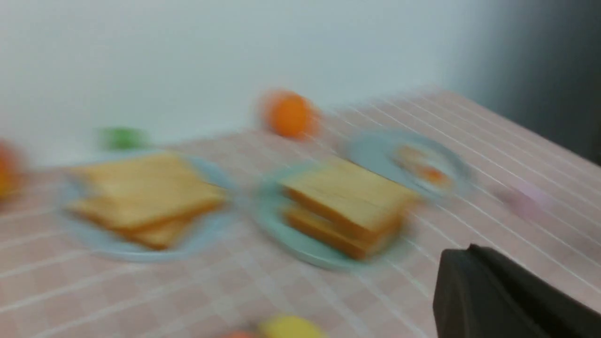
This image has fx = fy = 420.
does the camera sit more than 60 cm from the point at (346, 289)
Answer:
No
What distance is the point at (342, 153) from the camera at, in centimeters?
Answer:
66.3 cm
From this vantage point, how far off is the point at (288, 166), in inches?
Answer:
23.9 in
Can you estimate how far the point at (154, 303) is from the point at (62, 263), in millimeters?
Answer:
102 mm
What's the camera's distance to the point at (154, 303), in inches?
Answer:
15.2 in
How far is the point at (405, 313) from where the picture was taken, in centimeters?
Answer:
42.1 cm
